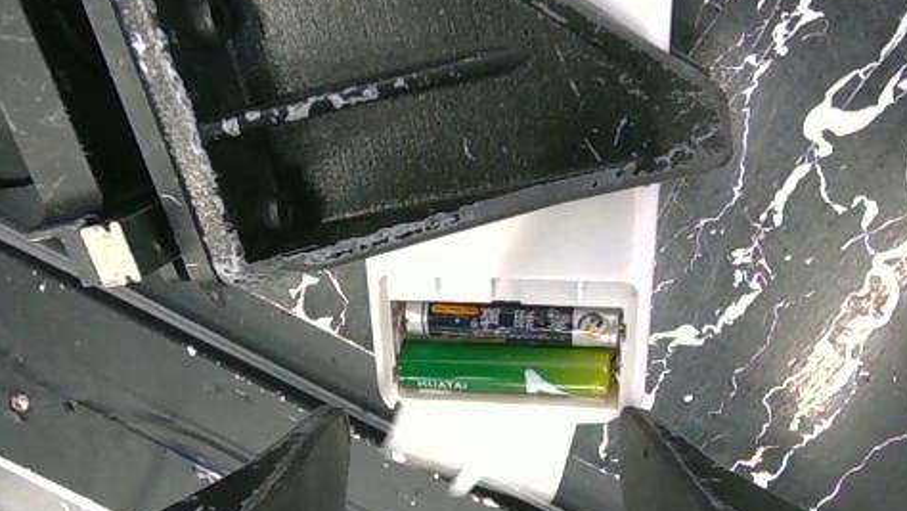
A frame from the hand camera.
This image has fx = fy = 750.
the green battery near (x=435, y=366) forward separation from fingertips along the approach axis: 0.4 inches
